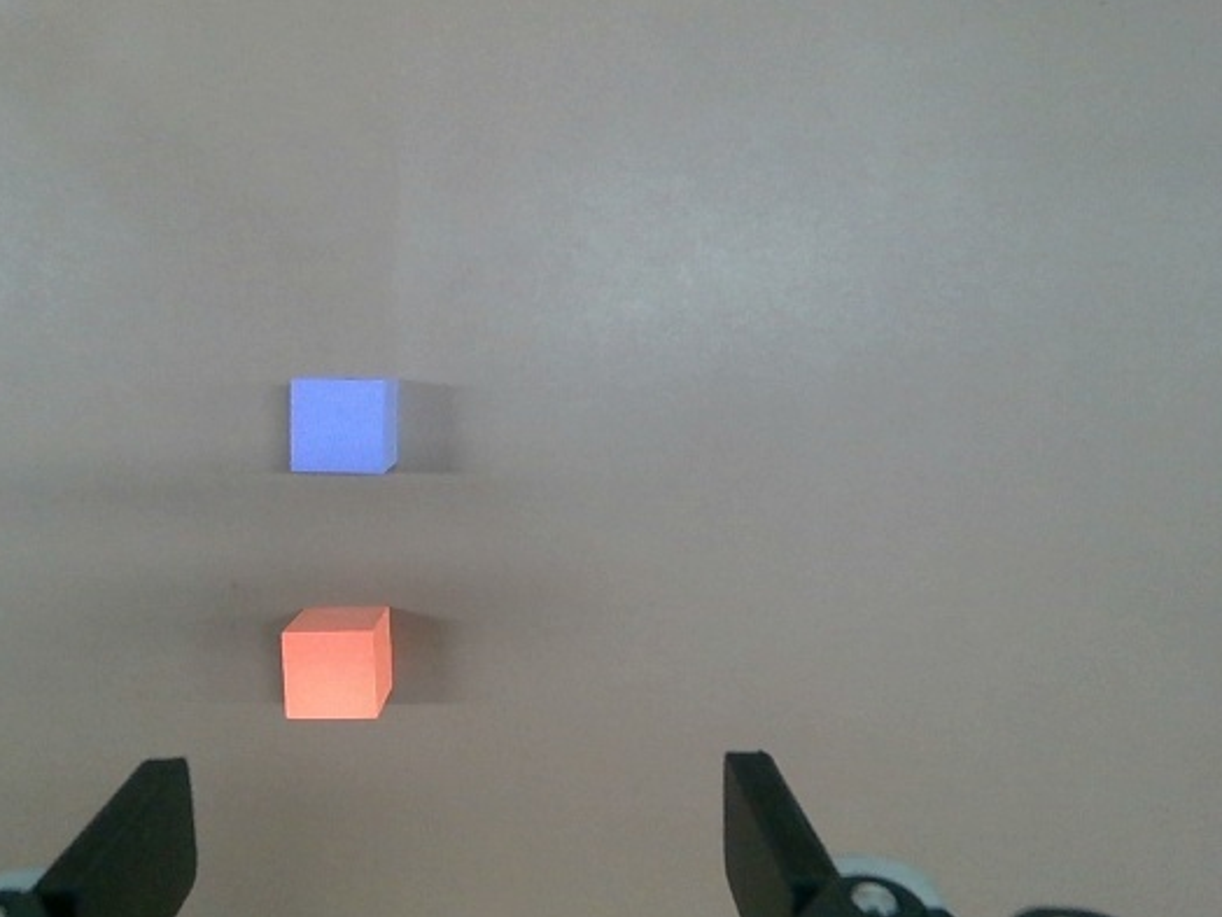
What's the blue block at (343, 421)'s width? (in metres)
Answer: About 0.067 metres.
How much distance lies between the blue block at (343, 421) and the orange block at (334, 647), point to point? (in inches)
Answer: About 5.9 inches.
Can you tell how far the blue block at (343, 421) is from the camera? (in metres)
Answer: About 0.582 metres.
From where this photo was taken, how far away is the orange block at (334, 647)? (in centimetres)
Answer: About 59.6 centimetres.
